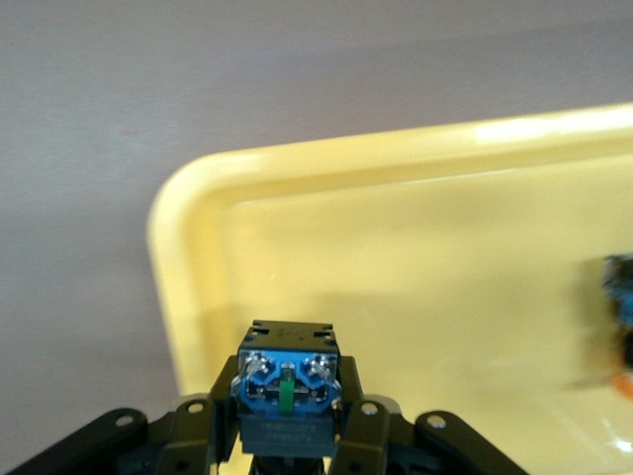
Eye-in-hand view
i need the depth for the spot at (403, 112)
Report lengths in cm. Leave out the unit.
19.2
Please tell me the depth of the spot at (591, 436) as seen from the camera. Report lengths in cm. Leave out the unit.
23.1
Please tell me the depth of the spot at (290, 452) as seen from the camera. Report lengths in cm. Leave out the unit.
12.5
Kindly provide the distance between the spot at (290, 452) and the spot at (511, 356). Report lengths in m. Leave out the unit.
0.153
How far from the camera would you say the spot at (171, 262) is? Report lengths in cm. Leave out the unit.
17.1
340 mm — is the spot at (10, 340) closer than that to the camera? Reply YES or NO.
YES
